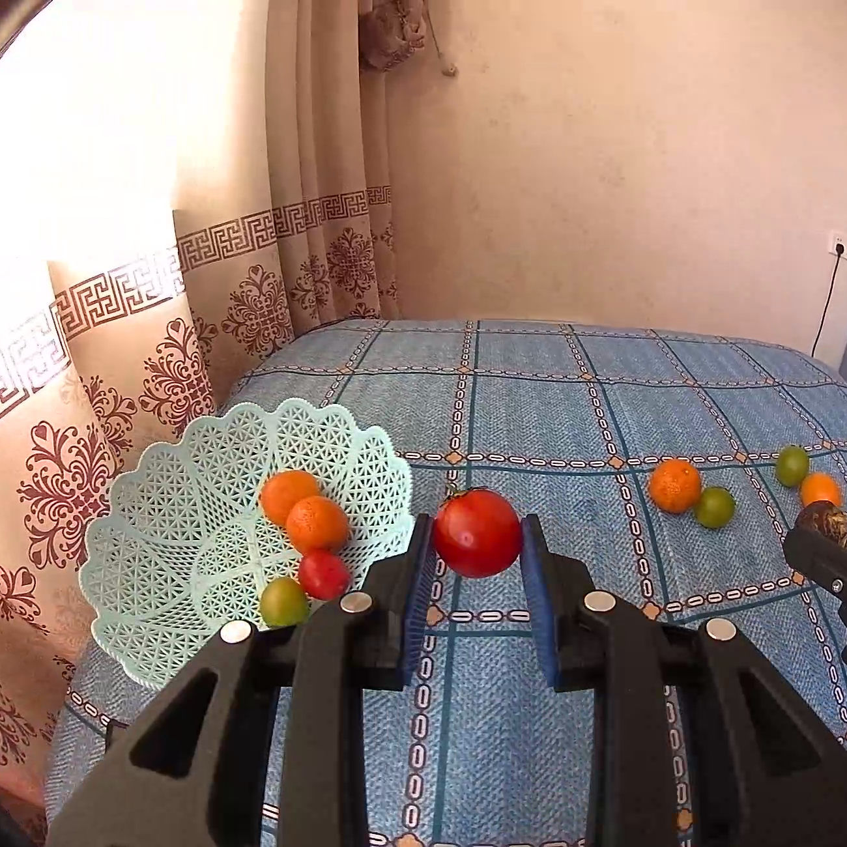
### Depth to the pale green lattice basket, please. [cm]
Roughly 20.6 cm

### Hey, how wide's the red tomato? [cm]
Roughly 2.6 cm

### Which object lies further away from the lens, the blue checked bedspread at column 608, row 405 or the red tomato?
The blue checked bedspread

